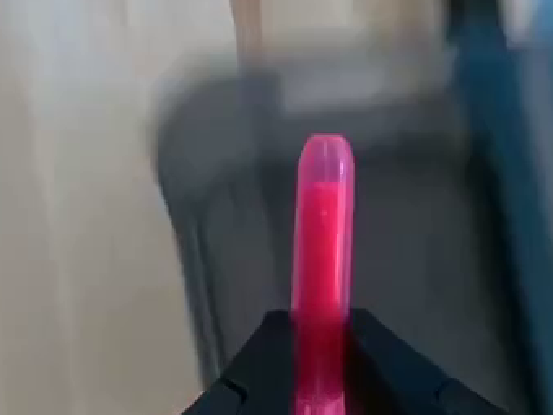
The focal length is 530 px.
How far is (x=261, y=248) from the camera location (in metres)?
0.206

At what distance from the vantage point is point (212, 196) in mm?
207

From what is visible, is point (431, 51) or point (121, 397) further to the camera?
point (431, 51)

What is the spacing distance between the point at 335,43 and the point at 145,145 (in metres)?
0.090

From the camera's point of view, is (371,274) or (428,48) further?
(428,48)

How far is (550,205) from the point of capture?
0.718 ft

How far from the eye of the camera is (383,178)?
21.7 centimetres

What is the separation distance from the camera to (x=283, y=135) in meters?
0.215

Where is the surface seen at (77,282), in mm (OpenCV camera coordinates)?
(-76, 29, 197)

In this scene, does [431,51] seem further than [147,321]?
Yes

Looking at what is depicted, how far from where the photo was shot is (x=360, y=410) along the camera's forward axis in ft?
0.263

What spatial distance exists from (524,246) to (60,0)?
210 mm

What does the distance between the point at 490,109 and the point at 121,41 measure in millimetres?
155

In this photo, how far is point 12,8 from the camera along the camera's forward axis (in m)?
0.210

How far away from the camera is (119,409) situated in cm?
19.2

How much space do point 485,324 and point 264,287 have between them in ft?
0.302

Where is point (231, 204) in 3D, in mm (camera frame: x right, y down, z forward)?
(-18, -1, 207)

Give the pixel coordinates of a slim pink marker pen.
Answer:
(321, 241)
